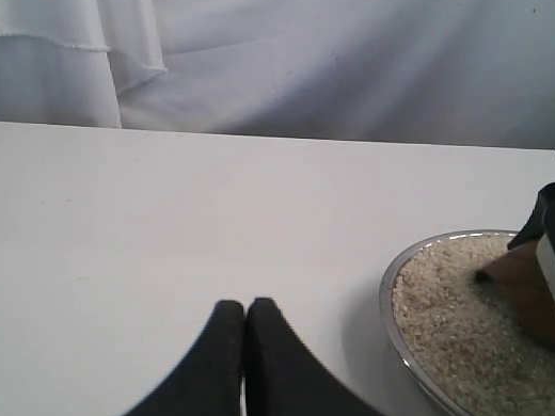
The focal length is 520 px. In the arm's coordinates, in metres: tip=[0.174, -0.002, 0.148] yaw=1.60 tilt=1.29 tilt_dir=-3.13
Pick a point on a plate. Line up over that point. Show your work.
Plate: at (390, 305)
Going straight down, the gripper lands: below the image
Error right in the image ≈ 0.103 m
Error up in the image ≈ 0.168 m
Image right, in the arm's axes = (cos(yaw), sin(yaw)) = (cos(1.60), sin(1.60)) = (-0.029, 1.000)
Image up, in the arm's axes = (-sin(yaw), cos(yaw)) = (-1.000, -0.029)
Move = error right × image right + error up × image up = 0.103 × (-0.029, 1.000) + 0.168 × (-1.000, -0.029) = (-0.171, 0.098) m
Target = tip + move = (0.174, -0.002) + (-0.171, 0.098) = (0.003, 0.096) m
Length of the move = √((-0.171)² + 0.098²) = 0.197 m
Lined up before the move (within 0.02 m)? 0.197 ≥ 0.02, so no
